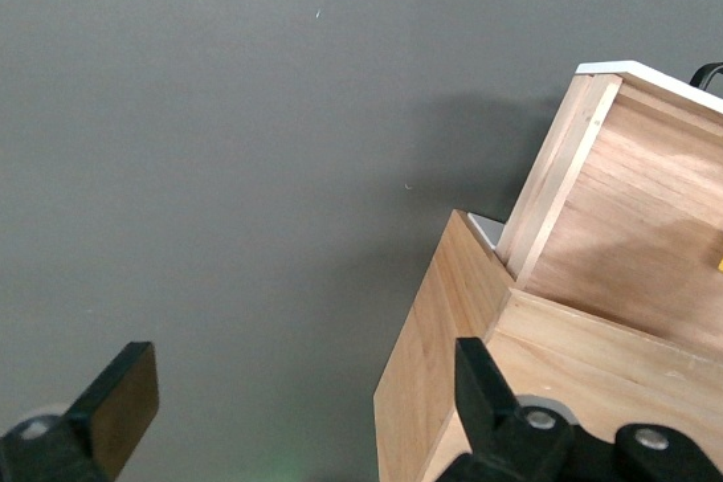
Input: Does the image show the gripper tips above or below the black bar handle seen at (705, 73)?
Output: Below
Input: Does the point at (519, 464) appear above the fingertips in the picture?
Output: No
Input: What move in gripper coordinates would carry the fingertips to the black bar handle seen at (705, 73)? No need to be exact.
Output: Right: 11 in / up: 5 in / forward: 9 in
